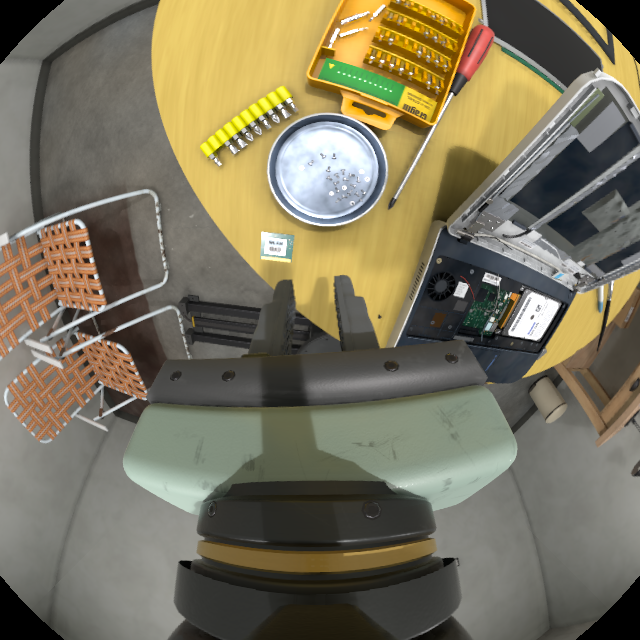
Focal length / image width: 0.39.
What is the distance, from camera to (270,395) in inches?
2.59

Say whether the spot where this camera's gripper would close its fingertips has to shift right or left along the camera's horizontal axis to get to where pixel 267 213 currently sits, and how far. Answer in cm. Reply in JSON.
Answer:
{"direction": "left", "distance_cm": 4.3}

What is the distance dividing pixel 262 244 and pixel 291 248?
0.027 m

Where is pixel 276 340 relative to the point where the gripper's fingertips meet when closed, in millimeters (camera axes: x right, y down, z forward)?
(-15, 28, -56)

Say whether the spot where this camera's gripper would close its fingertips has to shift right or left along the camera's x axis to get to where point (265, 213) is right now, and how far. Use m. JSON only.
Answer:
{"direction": "left", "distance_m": 0.045}

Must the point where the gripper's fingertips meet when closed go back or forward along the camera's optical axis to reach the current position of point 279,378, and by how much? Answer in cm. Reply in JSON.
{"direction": "back", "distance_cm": 9.2}

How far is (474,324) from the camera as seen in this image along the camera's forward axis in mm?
255

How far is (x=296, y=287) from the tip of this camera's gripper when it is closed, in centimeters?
8.4

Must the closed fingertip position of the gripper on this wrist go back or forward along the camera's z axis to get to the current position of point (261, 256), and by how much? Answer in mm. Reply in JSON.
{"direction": "forward", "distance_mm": 61}

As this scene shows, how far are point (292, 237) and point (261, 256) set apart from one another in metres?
0.035

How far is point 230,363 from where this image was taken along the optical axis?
0.254ft

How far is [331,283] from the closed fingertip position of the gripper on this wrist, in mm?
82

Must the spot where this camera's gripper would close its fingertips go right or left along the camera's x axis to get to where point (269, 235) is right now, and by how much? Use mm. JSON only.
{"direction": "left", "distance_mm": 42}

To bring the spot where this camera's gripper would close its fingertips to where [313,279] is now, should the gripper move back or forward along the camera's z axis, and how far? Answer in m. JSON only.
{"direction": "forward", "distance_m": 0.076}

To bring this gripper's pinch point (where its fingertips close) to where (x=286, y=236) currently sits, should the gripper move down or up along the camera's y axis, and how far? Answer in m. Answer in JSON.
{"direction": "up", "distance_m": 0.056}

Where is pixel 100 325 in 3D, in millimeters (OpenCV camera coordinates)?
(-1474, 37, 1195)

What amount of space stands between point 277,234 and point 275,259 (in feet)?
0.081

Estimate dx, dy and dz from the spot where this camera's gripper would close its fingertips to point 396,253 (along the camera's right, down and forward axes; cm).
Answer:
(7.7, -4.4, 6.0)

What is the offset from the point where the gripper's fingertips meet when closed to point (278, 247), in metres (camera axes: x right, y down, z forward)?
(-0.034, -0.047, 0.055)

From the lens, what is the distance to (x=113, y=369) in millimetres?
944
